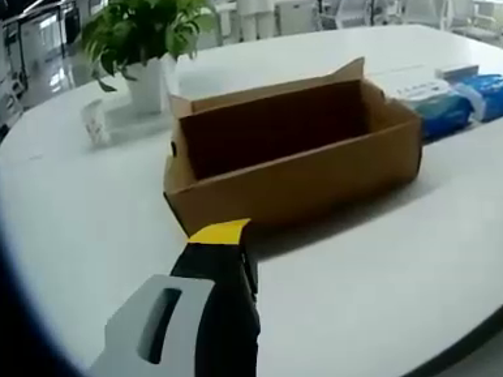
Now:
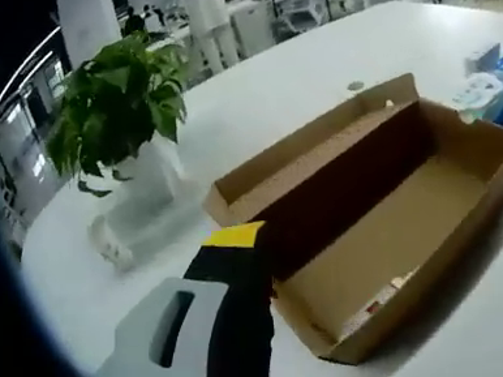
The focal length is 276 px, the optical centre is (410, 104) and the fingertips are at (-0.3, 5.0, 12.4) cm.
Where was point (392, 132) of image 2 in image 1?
[330, 96]
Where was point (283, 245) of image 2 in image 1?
[210, 151]
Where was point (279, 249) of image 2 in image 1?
[206, 151]
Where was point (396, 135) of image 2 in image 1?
[333, 100]
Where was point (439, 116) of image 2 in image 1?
[372, 95]
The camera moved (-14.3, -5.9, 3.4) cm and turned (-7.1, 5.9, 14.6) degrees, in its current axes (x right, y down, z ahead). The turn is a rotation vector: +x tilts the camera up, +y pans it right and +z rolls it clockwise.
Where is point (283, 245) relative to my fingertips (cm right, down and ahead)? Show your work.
In image 1: (210, 151)
Lens distortion: too large to triangulate
Depth by eye: about 25.2 cm
Right of the camera: about -14.0 cm
Down from the camera: about 15.6 cm
From the fingertips = (right, down, depth) - fingertips = (-14.0, 15.6, 25.2) - (-0.3, 5.0, 12.4) = (-13.7, 10.6, 12.8) cm
Between the fingers? no
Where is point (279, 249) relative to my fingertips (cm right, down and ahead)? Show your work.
In image 1: (206, 151)
Lens distortion: too large to triangulate
Depth by eye: about 24.8 cm
Right of the camera: about -14.4 cm
Down from the camera: about 15.9 cm
From the fingertips = (right, down, depth) - fingertips = (-14.4, 15.9, 24.8) - (-0.3, 5.0, 12.4) = (-14.1, 10.9, 12.4) cm
Between the fingers? no
